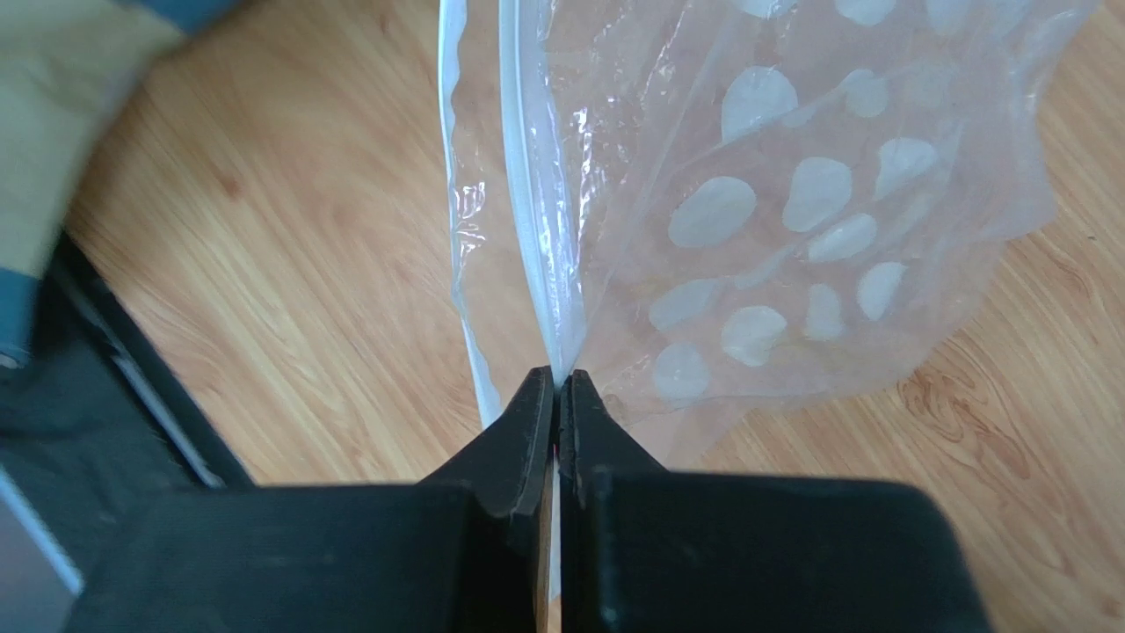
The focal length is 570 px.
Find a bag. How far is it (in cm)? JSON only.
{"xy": [793, 198], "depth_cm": 29.5}
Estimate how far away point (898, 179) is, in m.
0.287
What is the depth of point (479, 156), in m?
0.330
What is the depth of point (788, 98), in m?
0.291
